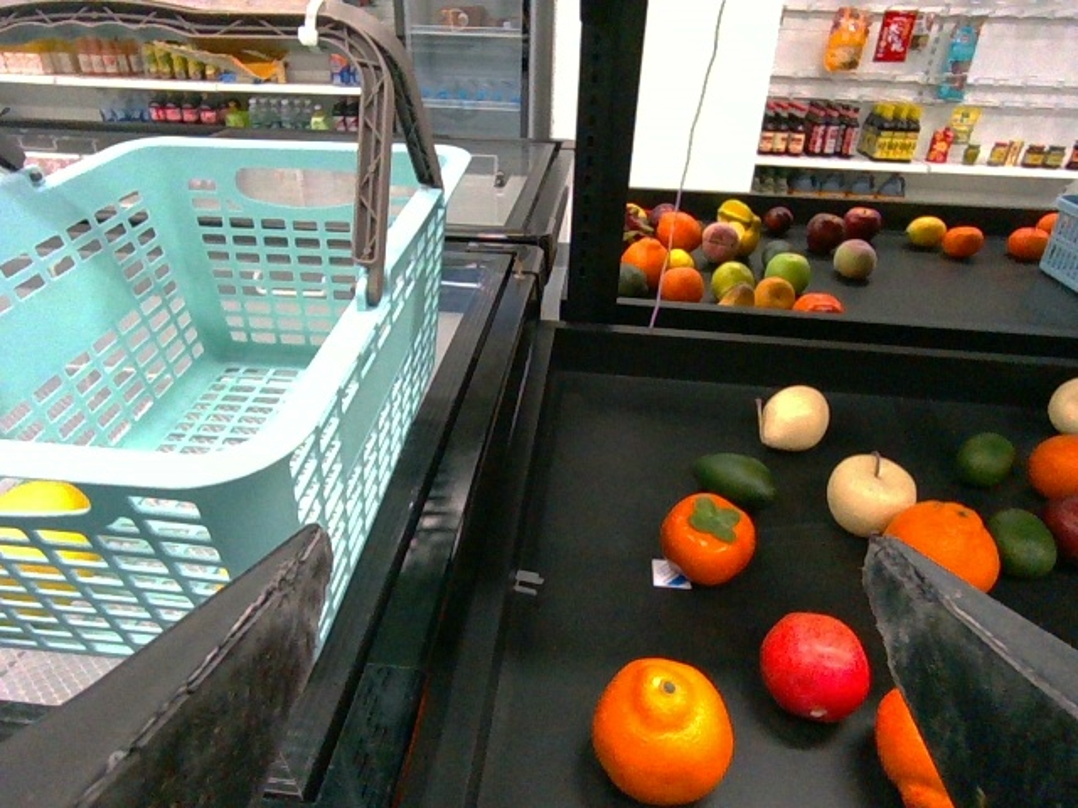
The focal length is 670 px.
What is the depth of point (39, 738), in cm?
6.1
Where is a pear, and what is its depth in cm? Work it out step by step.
Pixel: (795, 416)
Opposite edges: (758, 421), (829, 415)
Size in the image = sqrt((829 - 758)^2 + (421 - 415)^2) = 71 px
Physical size ≈ 8.1 cm
Distance = focal length * physical size / size in the image = 670 * 8.1 / 71 = 76.4 cm
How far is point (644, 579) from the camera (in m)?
0.639
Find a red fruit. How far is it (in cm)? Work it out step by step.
Pixel: (814, 664)
Opposite edges: (762, 667), (868, 667)
Size in the image = 868 - 762 = 106 px
Physical size ≈ 7.7 cm
Distance = focal length * physical size / size in the image = 670 * 7.7 / 106 = 48.7 cm
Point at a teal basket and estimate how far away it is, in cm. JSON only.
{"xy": [1061, 256], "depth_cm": 139.0}
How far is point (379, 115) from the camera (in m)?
0.301
